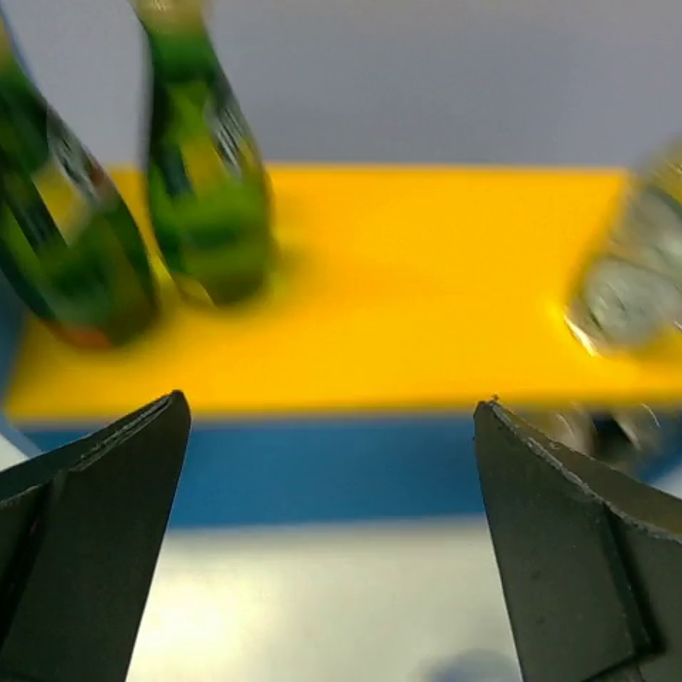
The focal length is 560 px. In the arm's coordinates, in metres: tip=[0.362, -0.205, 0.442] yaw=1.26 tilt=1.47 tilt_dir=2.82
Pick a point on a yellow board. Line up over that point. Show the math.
Yellow board: pixel (418, 291)
Where the gripper would land: (294, 624)
Error right in the image ≈ 0.063 m
Error up in the image ≈ 0.163 m
Image right, in the arm's axes = (cos(yaw), sin(yaw)) = (cos(1.26), sin(1.26)) = (0.306, 0.952)
Image up, in the arm's axes = (-sin(yaw), cos(yaw)) = (-0.952, 0.306)
Move = error right * image right + error up * image up = 0.063 * (0.306, 0.952) + 0.163 * (-0.952, 0.306) = (-0.136, 0.110) m
New position = tip + move = (0.362, -0.205) + (-0.136, 0.110) = (0.226, -0.095) m
Length of the move = sqrt((-0.136)^2 + 0.110^2) = 0.175 m
Lined up before moving (within 0.02 m)? 0.175 >= 0.02, so no
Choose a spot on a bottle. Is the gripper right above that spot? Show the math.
Bottle: pixel (64, 240)
Where the gripper would land: (294, 624)
Error right in the image ≈ -0.120 m
Error up in the image ≈ 0.109 m
Image right, in the arm's axes = (cos(yaw), sin(yaw)) = (cos(1.26), sin(1.26)) = (0.306, 0.952)
Image up, in the arm's axes = (-sin(yaw), cos(yaw)) = (-0.952, 0.306)
Move = error right * image right + error up * image up = -0.120 * (0.306, 0.952) + 0.109 * (-0.952, 0.306) = (-0.140, -0.081) m
New position = tip + move = (0.362, -0.205) + (-0.140, -0.081) = (0.222, -0.286) m
Length of the move = sqrt((-0.140)^2 + (-0.081)^2) = 0.162 m
Lined up (within 0.02 m)? 0.162 >= 0.02, so no
